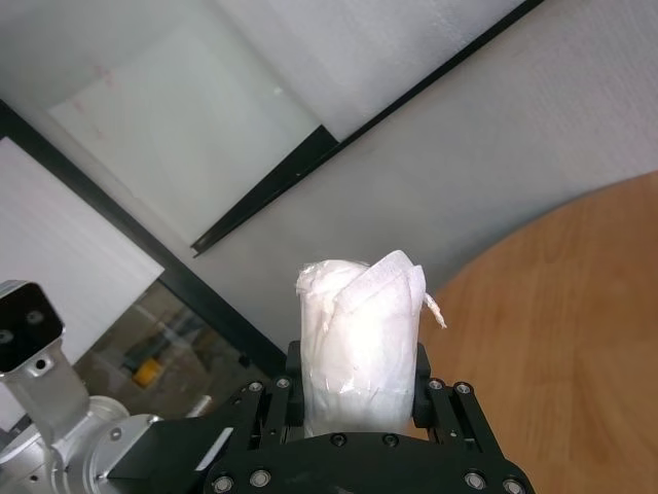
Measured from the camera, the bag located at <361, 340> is thirteen centimetres away.
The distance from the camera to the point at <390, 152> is sixty-nine centimetres.
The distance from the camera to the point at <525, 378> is thirty-nine centimetres.
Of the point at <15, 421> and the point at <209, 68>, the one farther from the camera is the point at <15, 421>.
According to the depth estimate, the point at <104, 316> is one hundred ninety-six centimetres from the camera.
